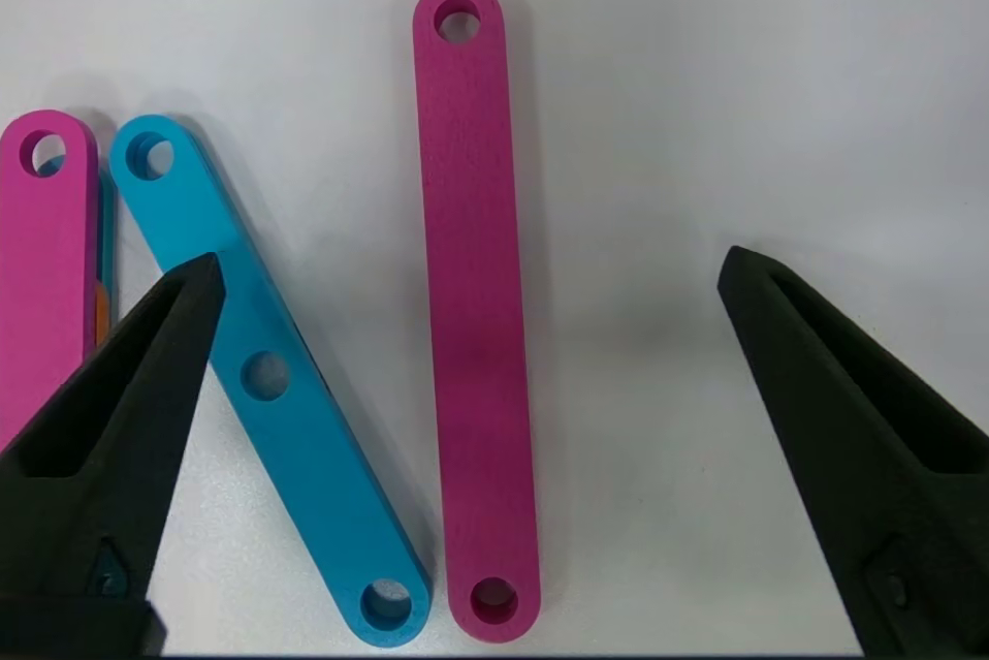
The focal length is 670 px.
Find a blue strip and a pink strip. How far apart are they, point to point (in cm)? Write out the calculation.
Blue strip: at (302, 439), depth ≈ 13.2 cm
Pink strip: at (481, 387), depth ≈ 12.8 cm
Difference across the image ≈ 3.6 cm
Depth difference = 13.2 - 12.8 = 0.4 cm
Distance = sqrt(difference across the image^2 + depth difference^2) = sqrt(3.6^2 + 0.4^2) = 3.6 cm
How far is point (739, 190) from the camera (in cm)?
13.1
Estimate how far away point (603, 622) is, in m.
0.131
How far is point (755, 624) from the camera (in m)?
0.128
